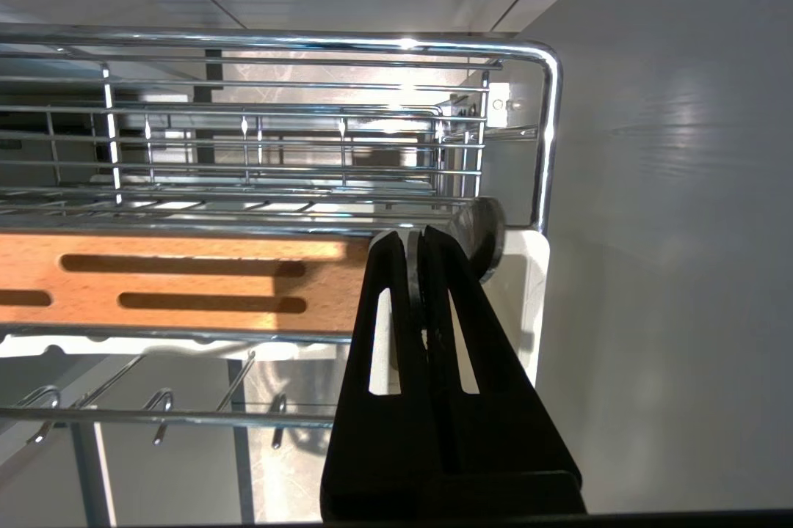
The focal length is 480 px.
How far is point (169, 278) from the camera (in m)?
0.225
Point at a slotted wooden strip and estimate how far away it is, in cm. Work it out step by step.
Location: (13, 257)
Endpoints: (136, 326), (139, 236)
Span in pixels = √((139 - 136)² + (326 - 236)²) = 90 px
Physical span ≈ 4.5 cm
Depth = focal length · physical span / span in pixels = 480 · 4.5 / 90 = 24.0 cm
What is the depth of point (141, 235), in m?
0.220
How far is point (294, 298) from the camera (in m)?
0.221
